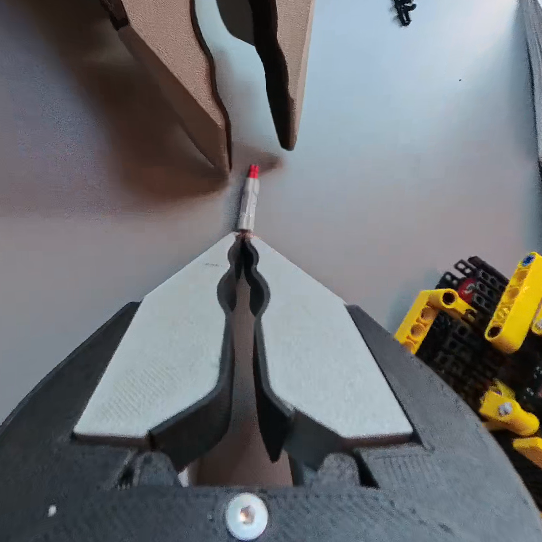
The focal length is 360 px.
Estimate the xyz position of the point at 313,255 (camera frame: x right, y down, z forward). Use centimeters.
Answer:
(1.8, -0.7, 16.1)

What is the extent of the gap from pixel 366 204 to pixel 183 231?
0.09m

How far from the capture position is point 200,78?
122 mm

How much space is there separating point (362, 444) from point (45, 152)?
0.16 metres

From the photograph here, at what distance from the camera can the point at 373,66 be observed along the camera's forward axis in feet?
0.64

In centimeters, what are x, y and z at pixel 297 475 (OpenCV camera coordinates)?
(0.9, 7.6, 13.3)

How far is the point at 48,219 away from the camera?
0.453ft

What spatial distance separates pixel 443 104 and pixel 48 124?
195 millimetres

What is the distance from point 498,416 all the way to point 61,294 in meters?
0.16

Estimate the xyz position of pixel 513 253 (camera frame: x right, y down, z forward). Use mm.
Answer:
(118, -8, 184)

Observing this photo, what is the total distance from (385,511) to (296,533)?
1.3cm

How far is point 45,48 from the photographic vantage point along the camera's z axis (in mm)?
154

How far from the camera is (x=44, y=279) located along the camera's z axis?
5.23 inches

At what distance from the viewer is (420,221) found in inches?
6.98

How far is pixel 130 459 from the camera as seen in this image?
5.9 cm

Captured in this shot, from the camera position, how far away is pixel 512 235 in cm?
18.7

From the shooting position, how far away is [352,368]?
0.08 meters
